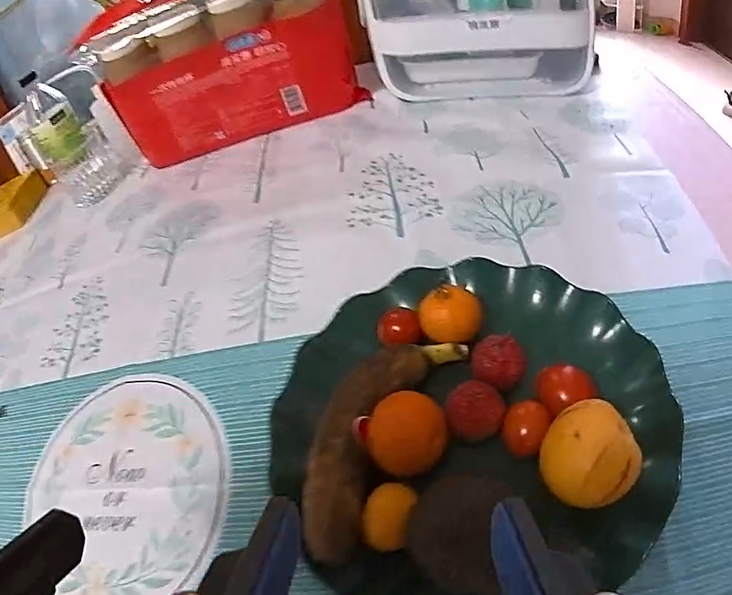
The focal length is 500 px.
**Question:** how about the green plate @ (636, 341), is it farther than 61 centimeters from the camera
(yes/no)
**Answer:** no

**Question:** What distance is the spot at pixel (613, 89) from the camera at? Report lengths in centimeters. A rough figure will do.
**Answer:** 53 centimeters.

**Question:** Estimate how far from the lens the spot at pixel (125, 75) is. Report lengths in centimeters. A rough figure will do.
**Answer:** It's roughly 49 centimeters from the lens.

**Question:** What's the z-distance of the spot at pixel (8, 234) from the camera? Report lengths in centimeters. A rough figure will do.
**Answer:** The camera is 65 centimeters from the spot at pixel (8, 234).

